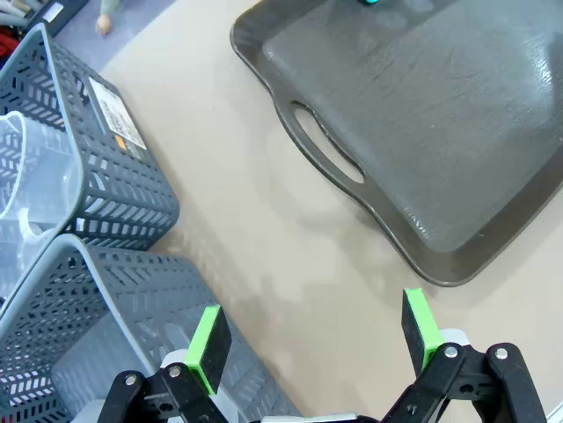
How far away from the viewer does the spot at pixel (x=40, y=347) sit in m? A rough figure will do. 0.24 m
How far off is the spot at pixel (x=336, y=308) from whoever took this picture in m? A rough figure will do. 0.24 m
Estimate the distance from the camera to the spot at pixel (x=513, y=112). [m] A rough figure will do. 0.21 m
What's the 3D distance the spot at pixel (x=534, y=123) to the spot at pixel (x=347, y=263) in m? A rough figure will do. 0.21 m
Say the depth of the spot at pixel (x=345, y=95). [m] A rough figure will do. 0.25 m
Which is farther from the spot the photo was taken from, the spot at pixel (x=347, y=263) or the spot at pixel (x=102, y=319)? the spot at pixel (x=102, y=319)
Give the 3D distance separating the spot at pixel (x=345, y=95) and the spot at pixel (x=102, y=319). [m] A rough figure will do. 0.32 m
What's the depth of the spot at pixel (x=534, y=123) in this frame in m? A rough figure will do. 0.21 m
